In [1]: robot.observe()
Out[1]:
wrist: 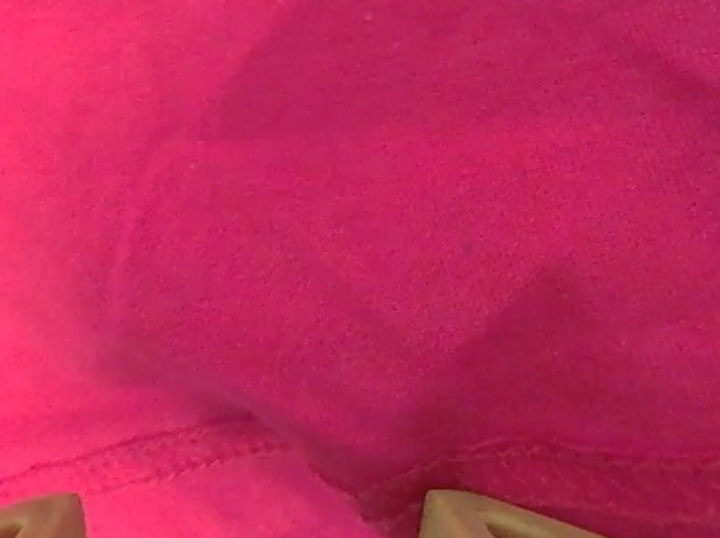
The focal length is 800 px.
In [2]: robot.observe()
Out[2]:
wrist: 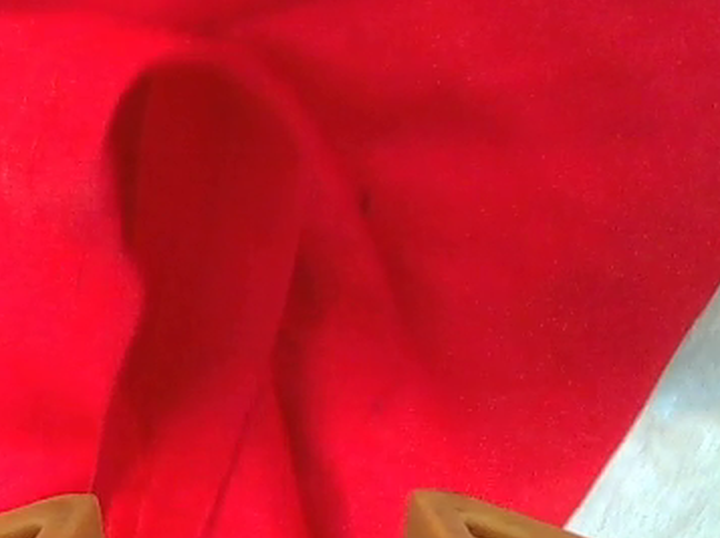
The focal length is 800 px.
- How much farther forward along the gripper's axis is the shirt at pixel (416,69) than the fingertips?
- 5.7 centimeters
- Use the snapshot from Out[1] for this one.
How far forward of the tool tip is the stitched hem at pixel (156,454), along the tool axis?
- 2.4 centimeters
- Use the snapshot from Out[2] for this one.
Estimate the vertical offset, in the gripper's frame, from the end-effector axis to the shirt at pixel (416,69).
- up by 4.1 centimeters
